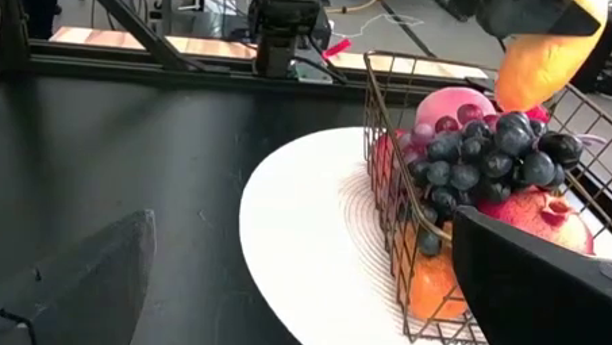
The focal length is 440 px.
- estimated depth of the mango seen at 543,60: 0.36 metres
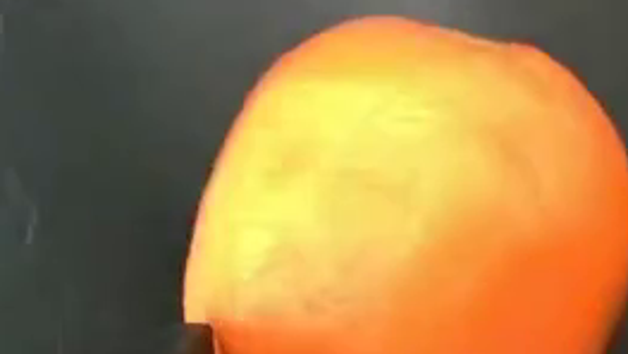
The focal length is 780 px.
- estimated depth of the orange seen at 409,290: 0.09 metres
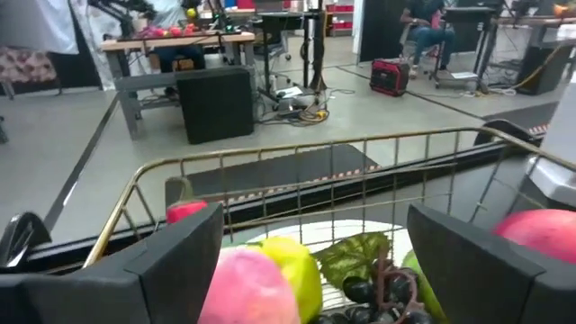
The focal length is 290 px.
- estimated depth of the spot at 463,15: 3.34 metres
